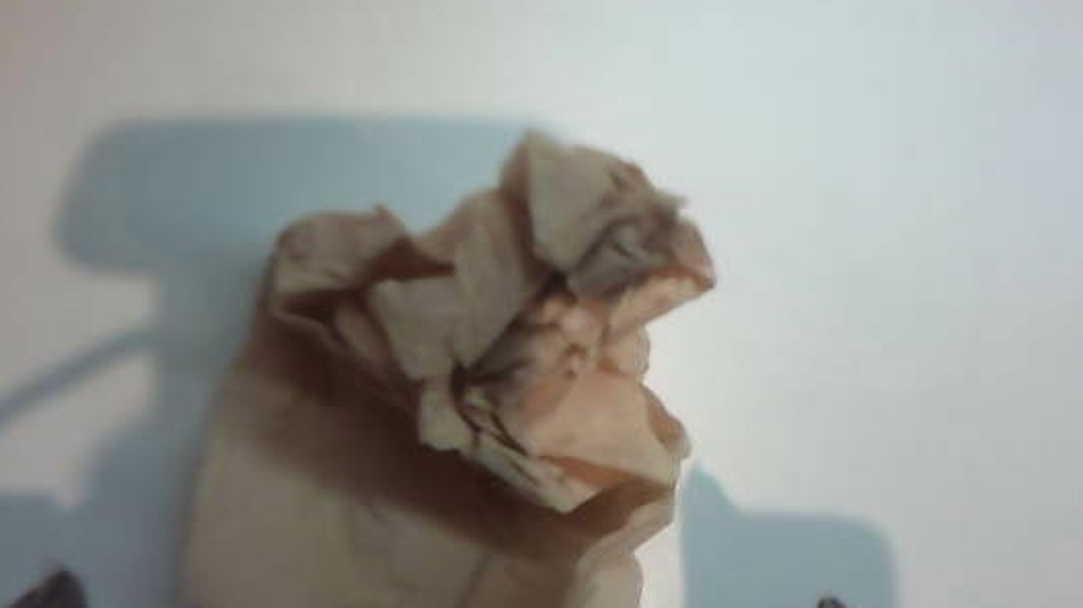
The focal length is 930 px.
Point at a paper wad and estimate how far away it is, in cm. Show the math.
Pixel: (393, 457)
Opposite edges: (220, 398), (672, 493)
Apparent size = √((672 − 220)² + (493 − 398)²) = 462 px
Actual size ≈ 7.0 cm
Depth = focal length × actual size ÷ apparent size = 930 × 7.0 ÷ 462 = 14.1 cm
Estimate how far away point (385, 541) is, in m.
0.14
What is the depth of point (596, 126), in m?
0.16
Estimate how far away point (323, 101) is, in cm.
15.8
